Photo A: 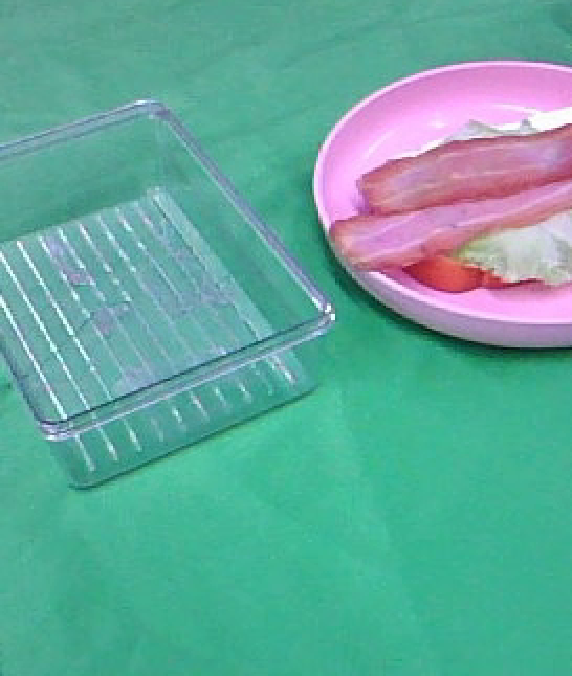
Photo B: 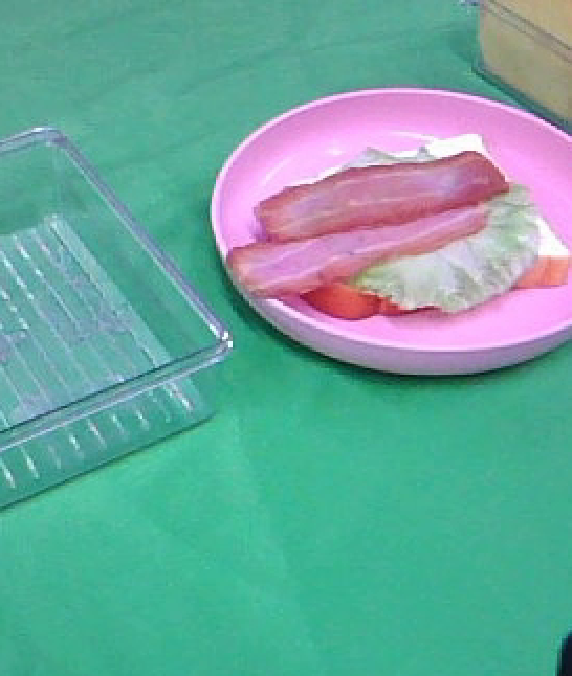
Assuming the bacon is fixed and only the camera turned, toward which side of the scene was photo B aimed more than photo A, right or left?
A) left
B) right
B)

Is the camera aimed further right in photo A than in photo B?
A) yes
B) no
B)

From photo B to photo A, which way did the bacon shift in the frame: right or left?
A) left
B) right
B)

